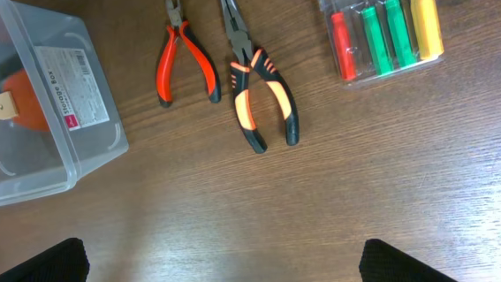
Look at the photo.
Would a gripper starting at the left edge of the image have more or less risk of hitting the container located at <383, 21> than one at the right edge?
Less
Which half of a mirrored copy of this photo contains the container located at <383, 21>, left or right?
Left
